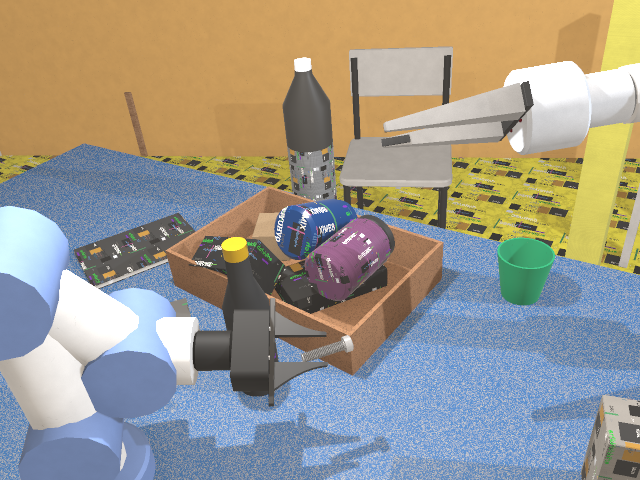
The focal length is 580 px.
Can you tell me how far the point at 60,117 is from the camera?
3.687 meters

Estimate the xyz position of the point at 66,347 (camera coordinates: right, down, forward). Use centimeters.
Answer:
(-24.4, 10.4, 55.5)

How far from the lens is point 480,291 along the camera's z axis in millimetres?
934

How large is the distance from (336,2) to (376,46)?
12.16 inches

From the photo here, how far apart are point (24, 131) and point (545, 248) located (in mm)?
3770

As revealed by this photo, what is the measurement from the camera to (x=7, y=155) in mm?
3924

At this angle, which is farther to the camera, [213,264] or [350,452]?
[213,264]

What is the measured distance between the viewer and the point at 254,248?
34.46 inches

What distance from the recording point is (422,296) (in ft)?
3.027

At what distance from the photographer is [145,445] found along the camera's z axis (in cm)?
69.0

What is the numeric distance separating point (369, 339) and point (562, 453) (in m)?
0.277

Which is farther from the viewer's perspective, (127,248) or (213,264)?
(127,248)

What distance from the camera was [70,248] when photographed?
1139 millimetres

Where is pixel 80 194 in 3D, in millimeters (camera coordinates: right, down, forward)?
(-553, -105, 1332)

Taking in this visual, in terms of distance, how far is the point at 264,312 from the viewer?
651mm

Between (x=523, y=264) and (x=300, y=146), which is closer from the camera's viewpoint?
(x=523, y=264)

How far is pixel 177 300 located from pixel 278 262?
0.586ft

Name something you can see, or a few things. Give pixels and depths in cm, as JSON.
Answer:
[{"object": "jar", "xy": [310, 225], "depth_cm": 88.5}]
